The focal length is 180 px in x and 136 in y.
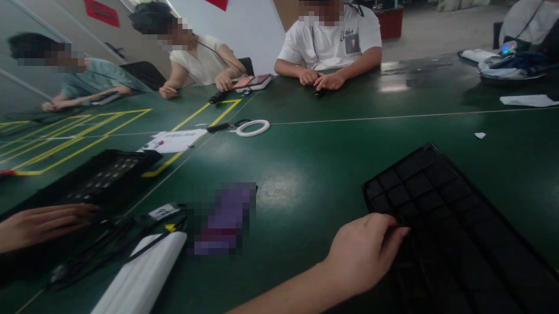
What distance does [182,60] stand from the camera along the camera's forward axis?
4.724ft

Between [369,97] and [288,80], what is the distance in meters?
0.537

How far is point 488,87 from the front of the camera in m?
0.399

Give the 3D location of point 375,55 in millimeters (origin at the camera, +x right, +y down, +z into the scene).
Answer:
(445, -646, 745)

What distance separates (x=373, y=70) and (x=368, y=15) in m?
0.334

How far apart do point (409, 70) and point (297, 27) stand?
0.649 metres

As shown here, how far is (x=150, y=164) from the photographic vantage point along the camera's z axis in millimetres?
640

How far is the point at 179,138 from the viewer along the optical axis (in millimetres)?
802

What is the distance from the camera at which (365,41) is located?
2.492 ft

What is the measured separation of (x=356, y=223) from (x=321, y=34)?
1.151 metres

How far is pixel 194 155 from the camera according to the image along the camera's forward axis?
0.660 m

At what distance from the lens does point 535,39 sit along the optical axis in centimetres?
54.6

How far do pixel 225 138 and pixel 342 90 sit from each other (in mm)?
493

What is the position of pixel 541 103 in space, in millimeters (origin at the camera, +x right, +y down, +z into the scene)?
(658, -179, 291)

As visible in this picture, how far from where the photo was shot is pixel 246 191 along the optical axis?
17.46 inches

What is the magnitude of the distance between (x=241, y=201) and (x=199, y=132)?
1.508 ft

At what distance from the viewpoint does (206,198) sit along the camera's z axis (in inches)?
18.91

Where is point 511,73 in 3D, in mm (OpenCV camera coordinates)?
(649, -314, 341)
